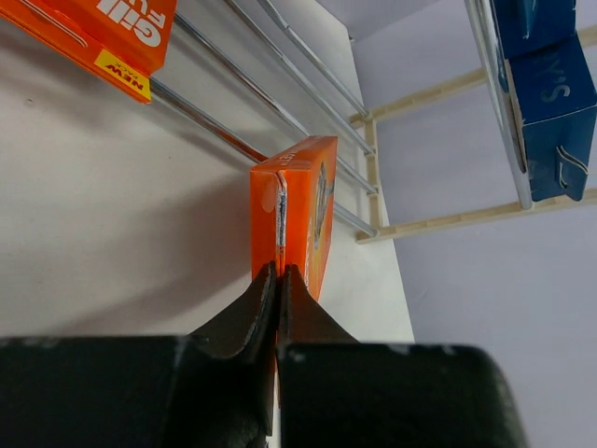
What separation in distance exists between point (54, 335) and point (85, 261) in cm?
3.7

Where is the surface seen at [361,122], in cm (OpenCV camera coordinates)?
(9.0, -14.6, 50.6)

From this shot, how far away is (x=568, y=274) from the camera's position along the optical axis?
1.711 ft

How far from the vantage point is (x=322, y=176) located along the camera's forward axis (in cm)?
18.2

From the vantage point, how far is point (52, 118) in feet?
0.599

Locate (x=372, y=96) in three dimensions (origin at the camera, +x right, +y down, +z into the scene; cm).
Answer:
(13.2, -22.9, 63.6)

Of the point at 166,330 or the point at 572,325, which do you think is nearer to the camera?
the point at 166,330

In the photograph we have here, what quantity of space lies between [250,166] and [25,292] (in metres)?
0.189

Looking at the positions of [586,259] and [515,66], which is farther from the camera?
[586,259]

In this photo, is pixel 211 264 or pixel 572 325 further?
pixel 572 325

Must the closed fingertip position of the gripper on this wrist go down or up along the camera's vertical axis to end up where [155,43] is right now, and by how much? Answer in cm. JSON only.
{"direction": "up", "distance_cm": 10.5}

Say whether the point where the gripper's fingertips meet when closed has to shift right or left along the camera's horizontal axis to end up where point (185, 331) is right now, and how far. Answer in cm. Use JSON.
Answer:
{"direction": "left", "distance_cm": 6.4}

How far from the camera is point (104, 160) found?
0.662ft

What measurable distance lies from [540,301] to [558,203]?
0.264 m

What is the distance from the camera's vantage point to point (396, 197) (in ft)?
2.081

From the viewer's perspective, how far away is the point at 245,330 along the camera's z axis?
8.1 cm

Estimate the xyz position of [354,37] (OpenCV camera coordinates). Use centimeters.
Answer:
(9.9, -32.4, 62.0)

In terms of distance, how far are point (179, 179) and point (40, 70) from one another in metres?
0.093

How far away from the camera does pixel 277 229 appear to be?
0.460 feet

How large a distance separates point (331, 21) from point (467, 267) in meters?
0.436

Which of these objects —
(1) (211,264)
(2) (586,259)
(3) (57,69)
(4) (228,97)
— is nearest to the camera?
(3) (57,69)

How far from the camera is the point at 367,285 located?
0.467 meters

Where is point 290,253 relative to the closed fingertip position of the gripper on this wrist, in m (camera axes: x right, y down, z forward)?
(0.003, -0.007, -0.003)

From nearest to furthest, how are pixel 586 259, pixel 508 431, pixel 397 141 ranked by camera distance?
pixel 508 431 → pixel 586 259 → pixel 397 141

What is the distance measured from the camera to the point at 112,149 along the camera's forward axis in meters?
0.207

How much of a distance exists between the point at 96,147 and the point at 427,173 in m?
0.523

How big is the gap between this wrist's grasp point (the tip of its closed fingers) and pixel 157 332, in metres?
0.105
